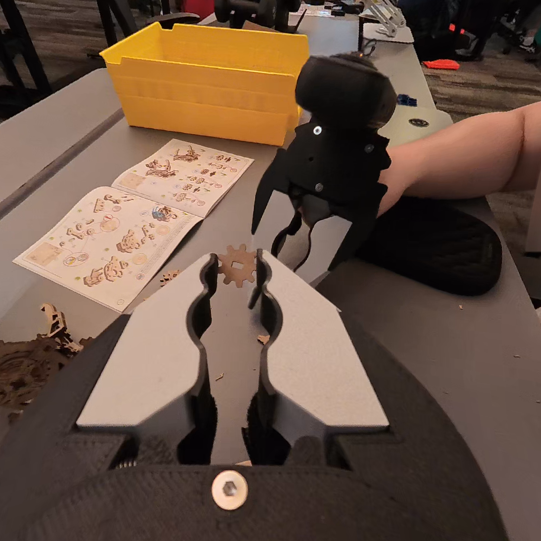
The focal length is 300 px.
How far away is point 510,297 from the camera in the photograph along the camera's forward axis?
12.85 inches

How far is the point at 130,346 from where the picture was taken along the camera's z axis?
7.9 centimetres

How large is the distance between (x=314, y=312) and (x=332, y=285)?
21.9cm

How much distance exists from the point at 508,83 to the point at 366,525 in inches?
160.39

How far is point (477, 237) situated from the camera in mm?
356

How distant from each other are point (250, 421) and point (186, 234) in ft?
0.693

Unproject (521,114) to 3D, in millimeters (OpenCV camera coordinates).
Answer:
(279, -173, 380)

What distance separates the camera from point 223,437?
0.204 m

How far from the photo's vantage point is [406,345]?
274 mm

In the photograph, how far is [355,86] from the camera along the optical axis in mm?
151

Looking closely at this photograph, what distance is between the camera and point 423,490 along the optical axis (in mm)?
55

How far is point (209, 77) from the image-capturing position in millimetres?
421

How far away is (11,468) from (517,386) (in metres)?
0.329

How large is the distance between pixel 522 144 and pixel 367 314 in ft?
0.899

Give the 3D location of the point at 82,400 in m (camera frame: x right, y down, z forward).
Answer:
(-0.044, 0.030, 0.063)

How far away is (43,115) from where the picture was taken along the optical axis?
1.627 feet

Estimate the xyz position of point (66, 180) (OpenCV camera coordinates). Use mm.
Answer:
(-277, -119, 380)
